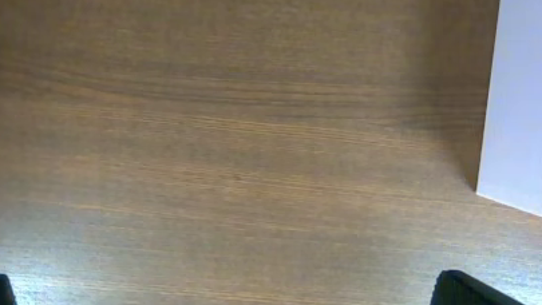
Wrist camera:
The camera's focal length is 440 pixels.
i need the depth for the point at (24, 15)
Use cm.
About 38.3 centimetres
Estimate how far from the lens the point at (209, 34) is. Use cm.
About 38.9 centimetres
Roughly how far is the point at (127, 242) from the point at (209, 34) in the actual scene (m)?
About 0.208 metres
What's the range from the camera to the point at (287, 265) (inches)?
About 16.0 inches
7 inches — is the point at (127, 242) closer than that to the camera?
No
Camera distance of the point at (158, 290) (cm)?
About 40.4 centimetres
